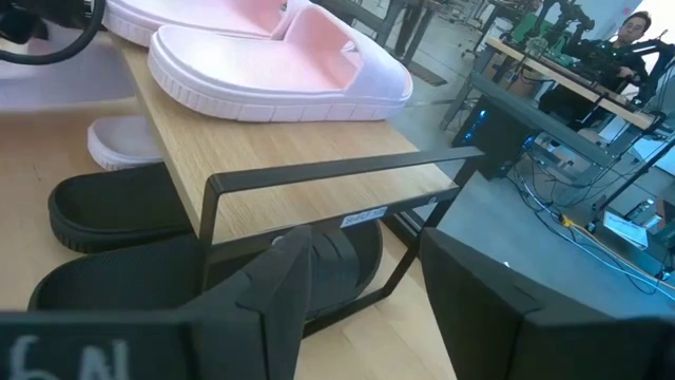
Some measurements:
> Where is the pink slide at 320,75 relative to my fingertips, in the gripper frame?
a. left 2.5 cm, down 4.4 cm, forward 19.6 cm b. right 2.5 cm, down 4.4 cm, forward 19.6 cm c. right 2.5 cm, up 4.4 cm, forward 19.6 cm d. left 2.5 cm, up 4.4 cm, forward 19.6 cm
d. left 2.5 cm, up 4.4 cm, forward 19.6 cm
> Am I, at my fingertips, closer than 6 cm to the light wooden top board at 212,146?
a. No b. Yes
a. No
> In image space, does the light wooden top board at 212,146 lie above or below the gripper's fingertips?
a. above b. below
a. above
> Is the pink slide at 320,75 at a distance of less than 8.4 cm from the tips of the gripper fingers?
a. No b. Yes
a. No
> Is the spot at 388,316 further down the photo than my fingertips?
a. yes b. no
a. yes
